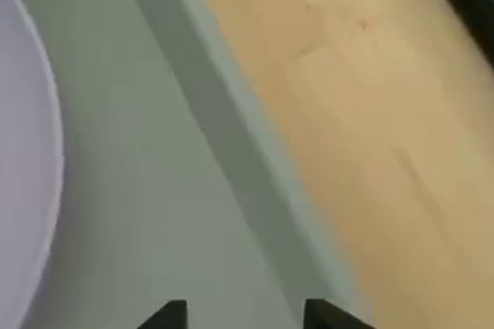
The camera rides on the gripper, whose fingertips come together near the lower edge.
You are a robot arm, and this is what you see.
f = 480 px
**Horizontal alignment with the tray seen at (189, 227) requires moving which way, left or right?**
Left.

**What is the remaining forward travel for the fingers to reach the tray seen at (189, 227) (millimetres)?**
95 millimetres.

